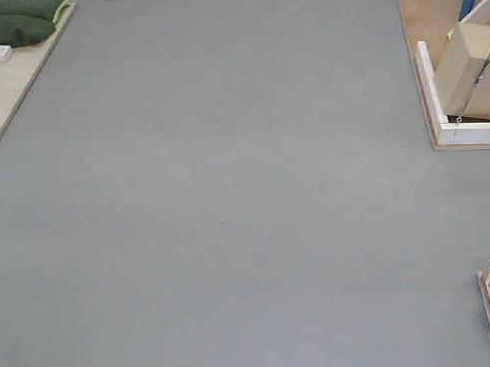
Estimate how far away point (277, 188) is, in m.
1.70
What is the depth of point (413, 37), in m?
2.23
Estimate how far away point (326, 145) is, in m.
1.84
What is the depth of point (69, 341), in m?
1.35
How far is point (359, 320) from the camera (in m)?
1.38
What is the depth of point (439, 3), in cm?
243.5
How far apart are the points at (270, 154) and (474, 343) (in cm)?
92.4
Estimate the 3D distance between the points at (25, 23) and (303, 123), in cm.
137.4
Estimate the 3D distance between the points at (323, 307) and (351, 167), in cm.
55.4
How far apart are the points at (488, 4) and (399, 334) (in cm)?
147.2
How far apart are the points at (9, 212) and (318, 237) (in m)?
1.02
